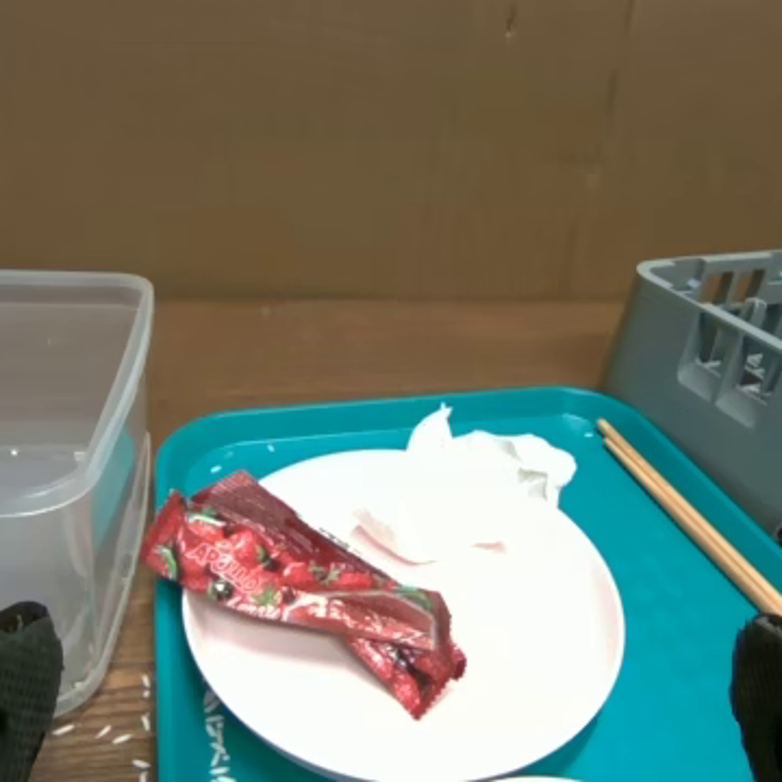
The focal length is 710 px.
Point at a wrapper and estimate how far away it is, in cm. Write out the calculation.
Position in the image: (307, 587)
Edges: (168, 504), (464, 669)
Size in the image = √((464 - 168)² + (669 - 504)²) = 339 px
Actual size ≈ 13.6 cm
Depth = focal length · actual size / size in the image = 710 · 13.6 / 339 = 28.5 cm
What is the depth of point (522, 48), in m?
0.55
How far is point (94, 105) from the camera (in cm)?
51.5
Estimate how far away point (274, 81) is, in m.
0.53
